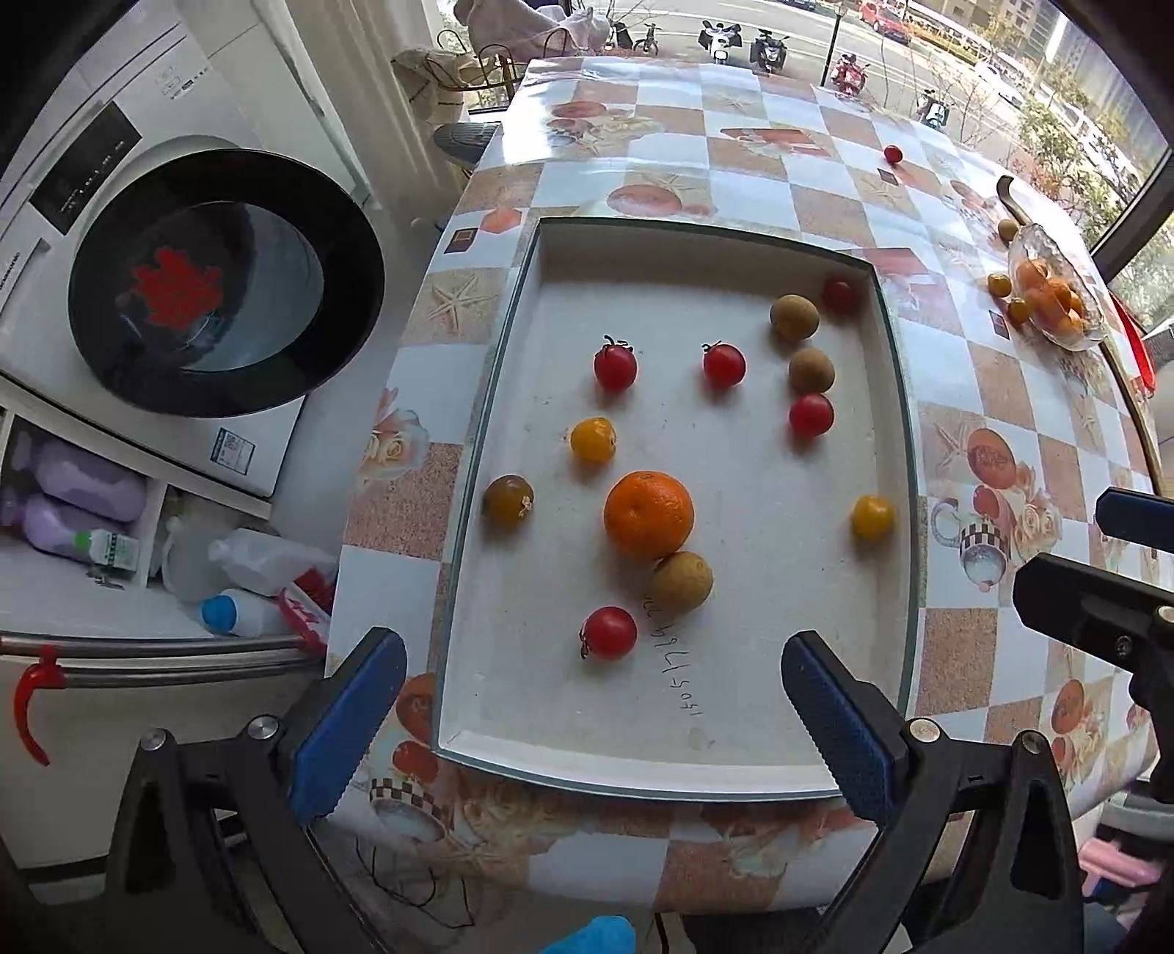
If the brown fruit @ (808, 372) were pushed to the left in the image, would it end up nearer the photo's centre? yes
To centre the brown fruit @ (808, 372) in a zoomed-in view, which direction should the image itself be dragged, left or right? left
